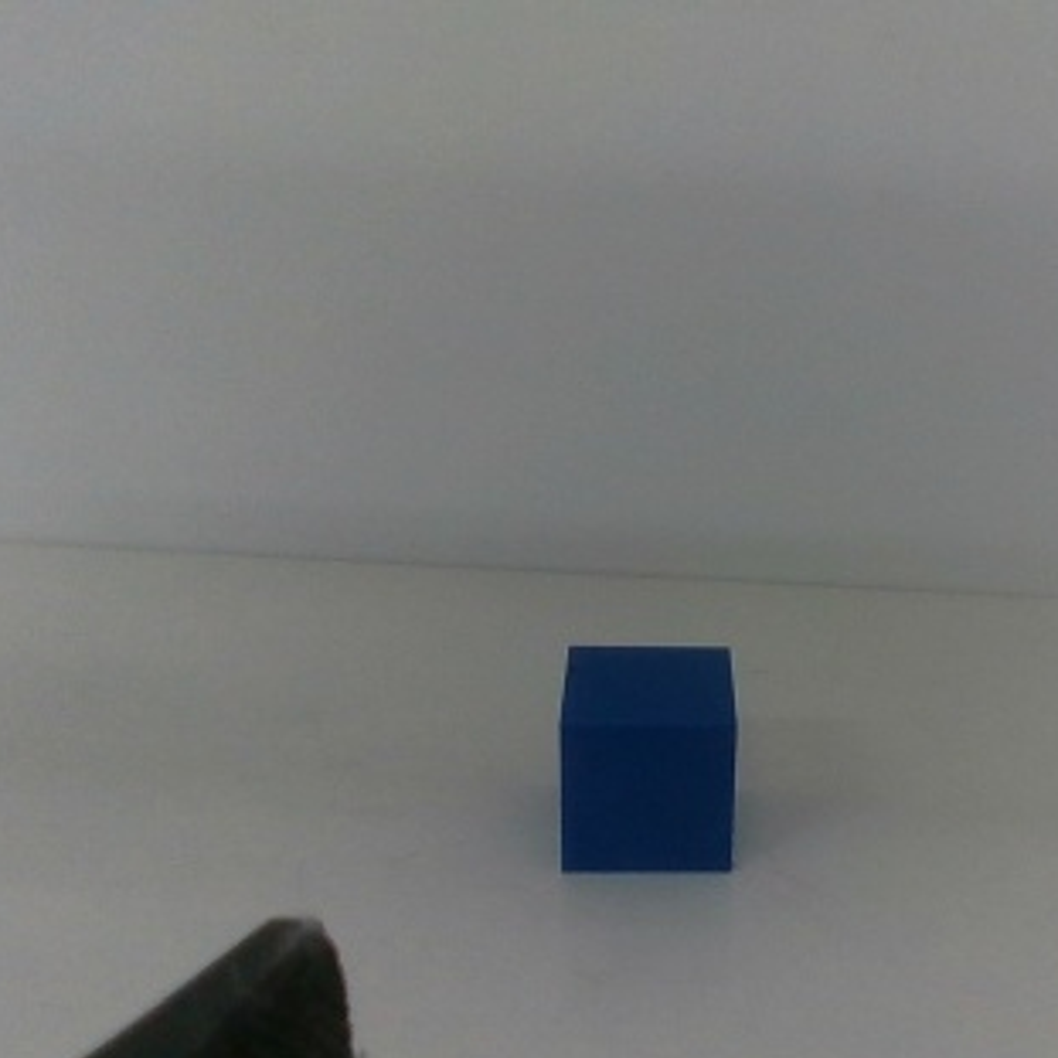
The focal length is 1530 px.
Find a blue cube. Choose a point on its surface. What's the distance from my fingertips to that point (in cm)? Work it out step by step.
Where the fingertips would meet: at (813, 1035), depth: about 11.9 cm
Blue cube: at (648, 702), depth: about 44.1 cm
Forward = object depth - fingertip depth = 44.1 - 11.9 = 32.2 cm
Right of the fingertips: about -2.8 cm
Down from the fingertips: about -0.8 cm
Total distance = sqrt(forward^2 + right^2 + down^2) = sqrt(32.2^2 + (-2.8)^2 + (-0.8)^2) = 32.3 cm
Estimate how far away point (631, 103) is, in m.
0.59
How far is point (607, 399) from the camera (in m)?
0.64
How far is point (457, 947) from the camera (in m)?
0.42
